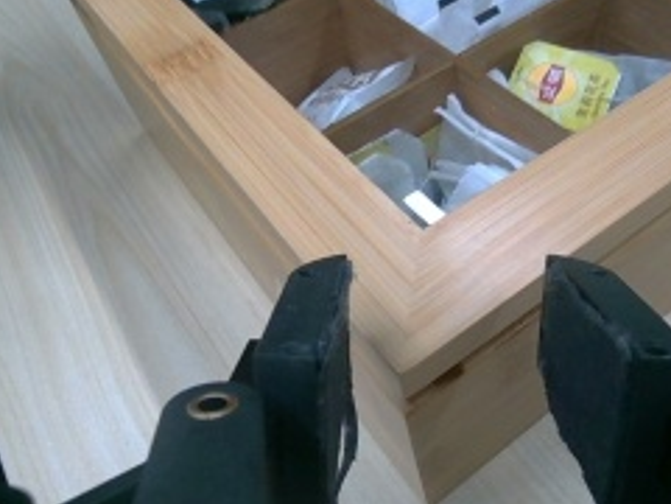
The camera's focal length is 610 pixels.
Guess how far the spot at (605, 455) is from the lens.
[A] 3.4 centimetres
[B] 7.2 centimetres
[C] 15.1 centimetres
B
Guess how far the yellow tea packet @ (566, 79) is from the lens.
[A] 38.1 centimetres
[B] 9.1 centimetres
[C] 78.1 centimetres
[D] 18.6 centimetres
D
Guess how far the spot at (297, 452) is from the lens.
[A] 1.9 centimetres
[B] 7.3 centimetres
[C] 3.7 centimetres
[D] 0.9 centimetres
B
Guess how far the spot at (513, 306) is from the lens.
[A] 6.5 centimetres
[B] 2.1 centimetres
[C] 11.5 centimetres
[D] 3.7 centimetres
C
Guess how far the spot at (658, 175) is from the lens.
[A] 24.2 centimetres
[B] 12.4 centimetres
B
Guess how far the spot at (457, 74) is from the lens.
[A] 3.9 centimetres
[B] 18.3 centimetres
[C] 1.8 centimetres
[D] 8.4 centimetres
B
